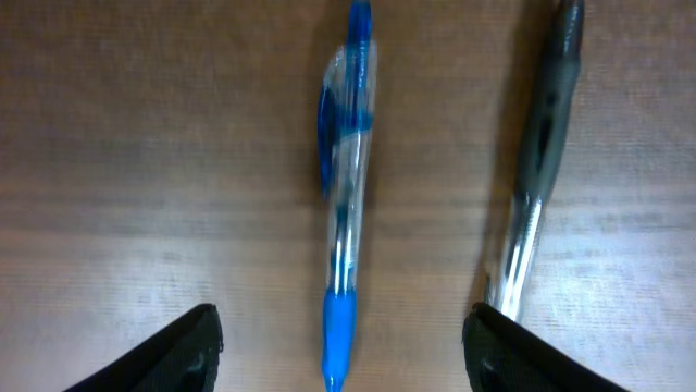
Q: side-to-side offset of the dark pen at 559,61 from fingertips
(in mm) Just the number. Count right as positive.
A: 56
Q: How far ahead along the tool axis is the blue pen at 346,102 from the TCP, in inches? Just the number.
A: 1.1
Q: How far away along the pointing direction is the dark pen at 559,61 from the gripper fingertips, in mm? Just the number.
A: 27
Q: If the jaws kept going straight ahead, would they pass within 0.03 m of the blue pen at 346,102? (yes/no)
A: No.
